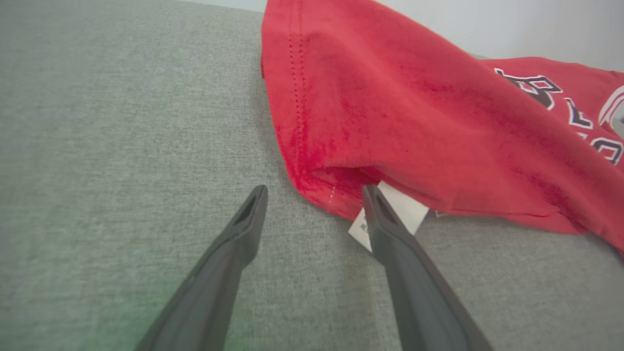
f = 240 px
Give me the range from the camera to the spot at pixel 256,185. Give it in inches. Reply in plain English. Along the camera's viewing axis, the spot at pixel 256,185 is 4.4 inches out.
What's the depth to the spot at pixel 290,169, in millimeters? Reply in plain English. From the lens, the spot at pixel 290,169 is about 113 millimeters away.
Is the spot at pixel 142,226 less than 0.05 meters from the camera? no
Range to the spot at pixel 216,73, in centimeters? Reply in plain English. The spot at pixel 216,73 appears at a camera distance of 15.2 centimeters.
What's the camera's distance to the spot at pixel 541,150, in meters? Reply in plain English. The distance from the camera to the spot at pixel 541,150 is 0.132 meters.
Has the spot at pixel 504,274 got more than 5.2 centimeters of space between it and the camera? yes
